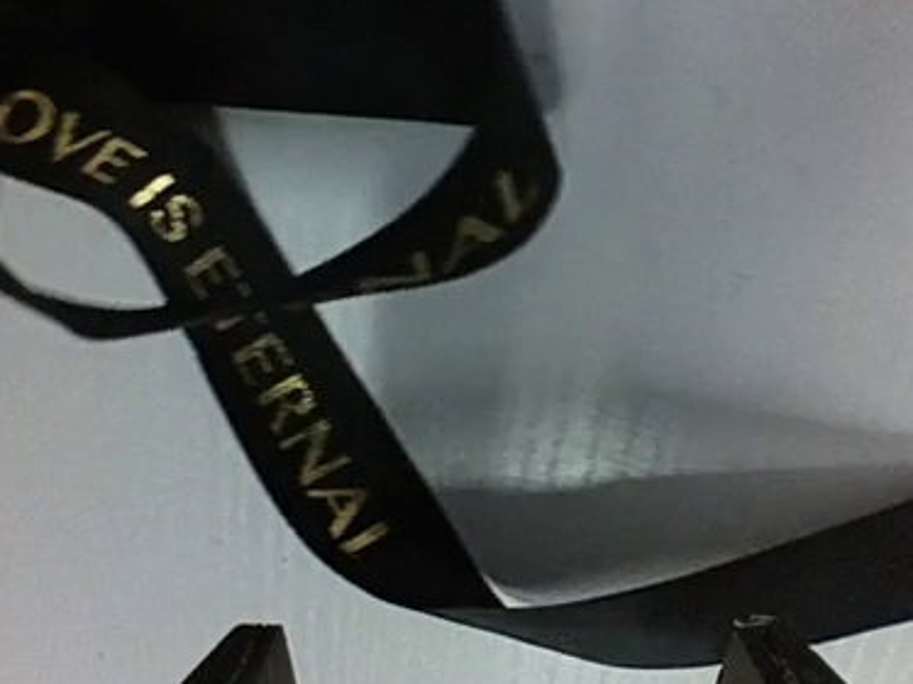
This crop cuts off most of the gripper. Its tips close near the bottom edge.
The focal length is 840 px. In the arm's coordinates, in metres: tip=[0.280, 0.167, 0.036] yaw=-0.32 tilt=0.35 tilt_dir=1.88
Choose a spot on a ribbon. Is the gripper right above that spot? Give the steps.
Ribbon: pixel (230, 304)
Where the gripper would land: (571, 508)
Gap right in the image ≈ -0.057 m
Gap up in the image ≈ 0.033 m
Image right, in the arm's axes = (cos(yaw), sin(yaw)) = (cos(-0.32), sin(-0.32)) = (0.949, -0.315)
Image up, in the arm's axes = (-sin(yaw), cos(yaw)) = (0.315, 0.949)
Move = gap right × image right + gap up × image up = -0.057 × (0.949, -0.315) + 0.033 × (0.315, 0.949) = (-0.044, 0.049) m
Target = tip + move = (0.280, 0.167) + (-0.044, 0.049) = (0.236, 0.216) m
Length of the move = √((-0.044)² + 0.049²) = 0.066 m
Lined up (within 0.02 m)? 0.066 ≥ 0.02, so no
